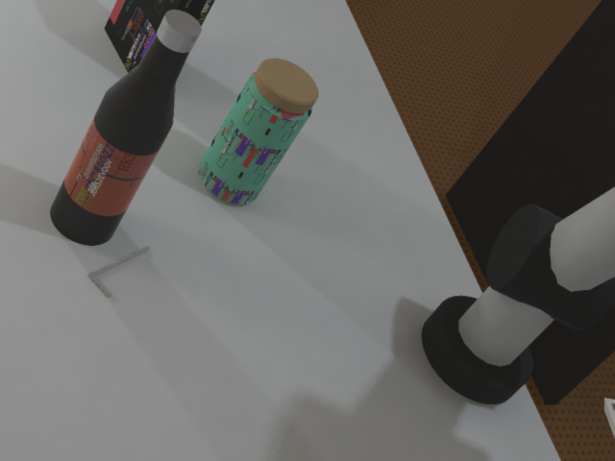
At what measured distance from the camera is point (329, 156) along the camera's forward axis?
48.24 inches

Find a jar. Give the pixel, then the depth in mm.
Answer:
[258, 131], 1022 mm

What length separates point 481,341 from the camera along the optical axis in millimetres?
1046

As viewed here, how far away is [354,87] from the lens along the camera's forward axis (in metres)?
1.348

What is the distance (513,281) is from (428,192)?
1.025ft

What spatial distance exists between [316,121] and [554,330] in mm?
1465

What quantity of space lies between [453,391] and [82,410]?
0.382 meters

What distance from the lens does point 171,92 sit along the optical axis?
87.1 centimetres

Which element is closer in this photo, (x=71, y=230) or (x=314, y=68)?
(x=71, y=230)

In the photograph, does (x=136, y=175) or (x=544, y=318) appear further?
(x=544, y=318)

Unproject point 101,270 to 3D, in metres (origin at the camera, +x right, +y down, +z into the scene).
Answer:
(-0.177, 0.034, 0.943)

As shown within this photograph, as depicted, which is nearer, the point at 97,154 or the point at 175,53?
the point at 175,53

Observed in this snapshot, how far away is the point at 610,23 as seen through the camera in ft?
8.248

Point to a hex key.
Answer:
(112,265)

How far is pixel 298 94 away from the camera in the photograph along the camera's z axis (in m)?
1.011

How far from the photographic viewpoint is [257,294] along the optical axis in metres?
1.021

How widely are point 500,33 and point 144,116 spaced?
3.112 meters

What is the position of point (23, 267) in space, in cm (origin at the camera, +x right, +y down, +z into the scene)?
(-23.6, 3.1, 90.9)

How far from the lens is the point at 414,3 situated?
11.990ft
